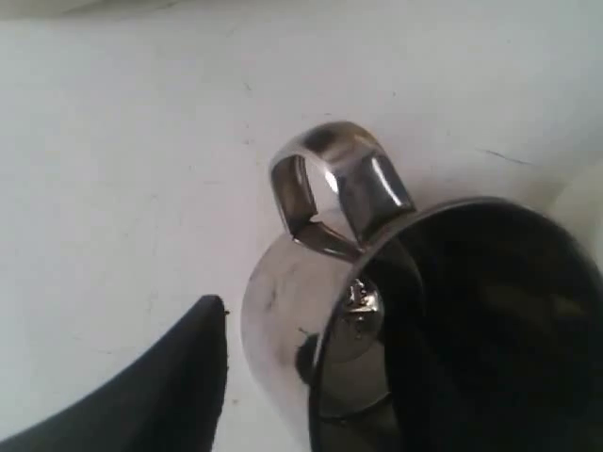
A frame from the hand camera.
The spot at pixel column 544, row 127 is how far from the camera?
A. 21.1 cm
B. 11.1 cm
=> A. 21.1 cm
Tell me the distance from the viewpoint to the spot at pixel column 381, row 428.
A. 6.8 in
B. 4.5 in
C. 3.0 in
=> A. 6.8 in
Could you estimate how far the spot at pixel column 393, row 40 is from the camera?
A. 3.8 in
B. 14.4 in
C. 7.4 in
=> C. 7.4 in
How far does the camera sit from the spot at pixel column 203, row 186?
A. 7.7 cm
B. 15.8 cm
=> B. 15.8 cm
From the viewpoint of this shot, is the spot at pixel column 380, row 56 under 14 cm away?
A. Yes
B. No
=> B. No
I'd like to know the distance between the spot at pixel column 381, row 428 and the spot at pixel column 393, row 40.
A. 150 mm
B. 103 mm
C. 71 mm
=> A. 150 mm
